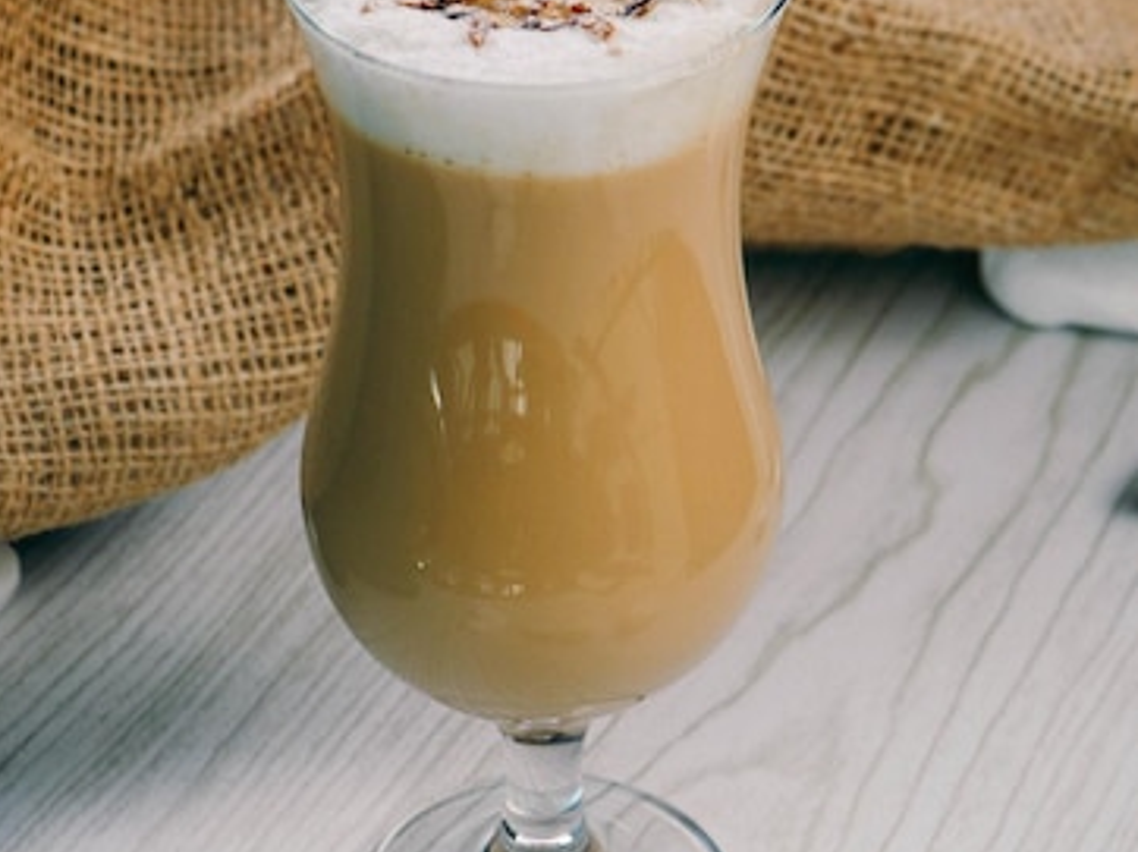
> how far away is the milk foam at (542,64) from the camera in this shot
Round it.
About 0.55 meters
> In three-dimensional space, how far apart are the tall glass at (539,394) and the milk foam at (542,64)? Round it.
About 0.06 meters
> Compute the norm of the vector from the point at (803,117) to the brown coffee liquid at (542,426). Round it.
About 0.17 meters
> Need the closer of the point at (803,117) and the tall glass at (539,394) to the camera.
The tall glass at (539,394)
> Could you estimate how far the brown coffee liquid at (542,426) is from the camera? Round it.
About 0.58 meters
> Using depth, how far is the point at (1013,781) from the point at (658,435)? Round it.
About 0.12 meters
